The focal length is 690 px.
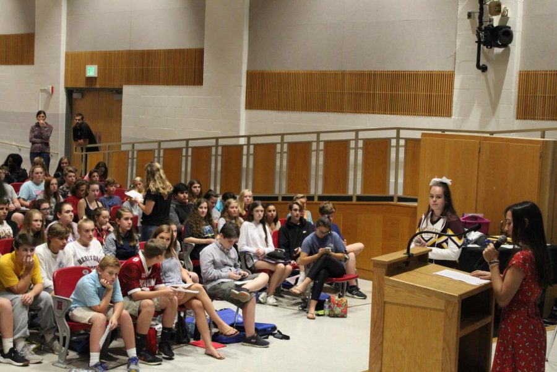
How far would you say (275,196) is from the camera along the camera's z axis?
35.6 ft

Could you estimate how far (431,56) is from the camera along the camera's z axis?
10.7 metres

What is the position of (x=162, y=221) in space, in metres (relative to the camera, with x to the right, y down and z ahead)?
(-1.38, 0.42, 8.28)

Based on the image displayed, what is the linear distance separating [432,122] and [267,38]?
139 inches

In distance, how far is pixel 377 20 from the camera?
11.2 metres

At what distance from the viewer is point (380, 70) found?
36.7 ft

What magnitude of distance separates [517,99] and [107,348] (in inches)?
273

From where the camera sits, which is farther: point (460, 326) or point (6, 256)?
point (6, 256)

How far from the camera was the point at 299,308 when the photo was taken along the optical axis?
25.5 feet

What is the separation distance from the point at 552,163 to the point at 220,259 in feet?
12.1

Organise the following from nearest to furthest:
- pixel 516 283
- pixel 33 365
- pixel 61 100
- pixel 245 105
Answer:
1. pixel 516 283
2. pixel 33 365
3. pixel 245 105
4. pixel 61 100

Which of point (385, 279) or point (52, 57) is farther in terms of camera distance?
point (52, 57)

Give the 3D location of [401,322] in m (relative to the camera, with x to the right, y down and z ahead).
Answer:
(0.70, 0.78, 3.95)

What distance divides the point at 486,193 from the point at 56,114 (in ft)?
35.0

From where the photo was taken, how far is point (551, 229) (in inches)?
297

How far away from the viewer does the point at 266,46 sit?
1238cm

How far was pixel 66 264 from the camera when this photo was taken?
20.1 feet

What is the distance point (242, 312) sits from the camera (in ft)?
21.4

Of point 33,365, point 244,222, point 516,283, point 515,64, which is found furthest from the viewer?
point 515,64

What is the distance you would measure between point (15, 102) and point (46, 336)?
11603 millimetres

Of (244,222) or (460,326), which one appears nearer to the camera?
(460,326)

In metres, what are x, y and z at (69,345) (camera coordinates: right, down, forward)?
(-1.74, 1.32, 5.79)

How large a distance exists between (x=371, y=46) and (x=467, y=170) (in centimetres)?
396
